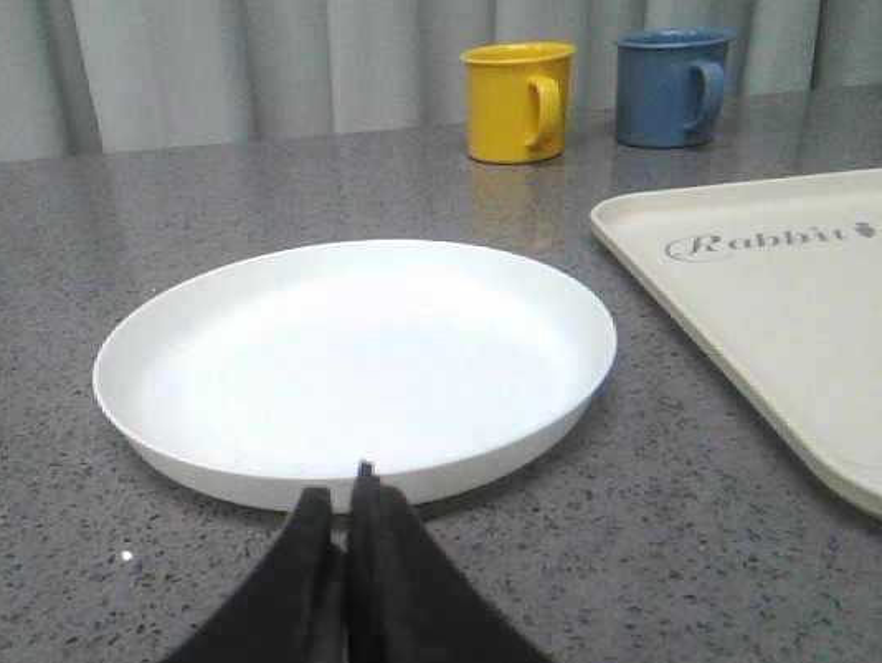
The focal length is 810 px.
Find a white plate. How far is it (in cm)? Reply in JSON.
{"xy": [354, 366], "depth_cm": 31.2}
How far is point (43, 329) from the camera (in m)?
0.374
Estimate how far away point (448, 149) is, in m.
0.620
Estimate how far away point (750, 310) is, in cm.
32.1
